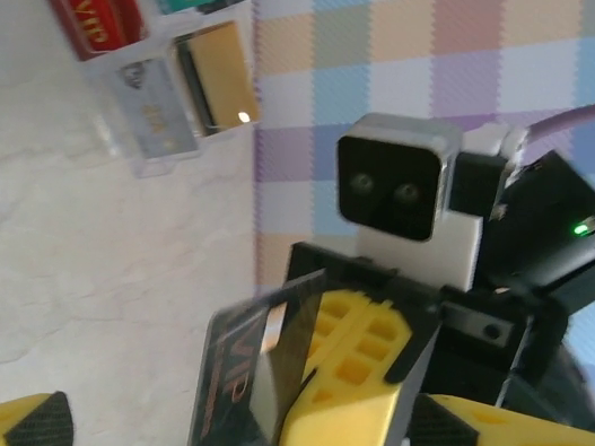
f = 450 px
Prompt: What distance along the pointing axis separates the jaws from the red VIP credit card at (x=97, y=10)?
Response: 27.4 cm.

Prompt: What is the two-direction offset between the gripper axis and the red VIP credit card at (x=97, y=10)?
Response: Left: 9.6 cm, up: 8.7 cm.

